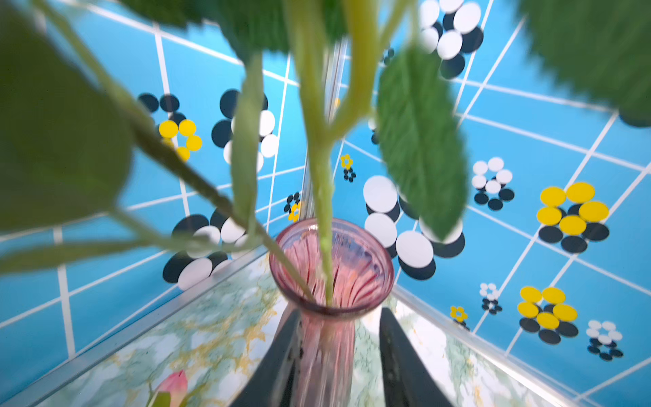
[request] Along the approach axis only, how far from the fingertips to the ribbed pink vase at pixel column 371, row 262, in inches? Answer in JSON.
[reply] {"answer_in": 3.2}
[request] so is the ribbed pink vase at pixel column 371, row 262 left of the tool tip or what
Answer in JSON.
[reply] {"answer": false}
